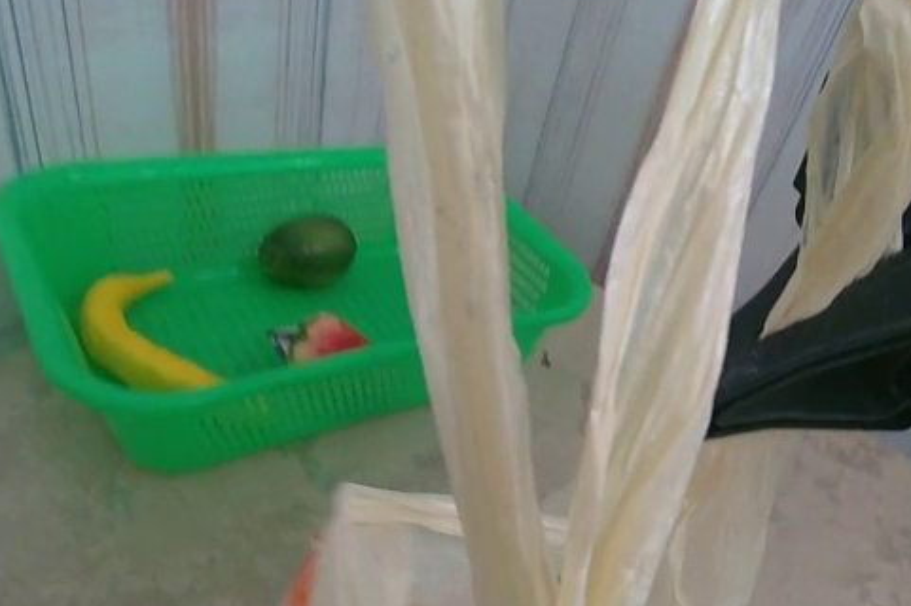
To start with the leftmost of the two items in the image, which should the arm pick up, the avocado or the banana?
The banana

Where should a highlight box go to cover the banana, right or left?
Left

